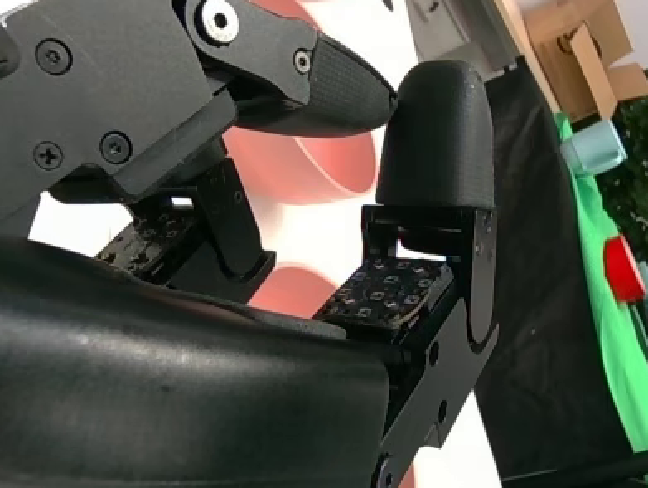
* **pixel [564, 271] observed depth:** 36.9 inches
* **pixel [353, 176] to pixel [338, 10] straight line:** 11.3 inches
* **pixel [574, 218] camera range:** 38.3 inches
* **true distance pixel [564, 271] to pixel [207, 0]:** 36.8 inches
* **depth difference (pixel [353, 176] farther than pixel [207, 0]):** 12.3 inches
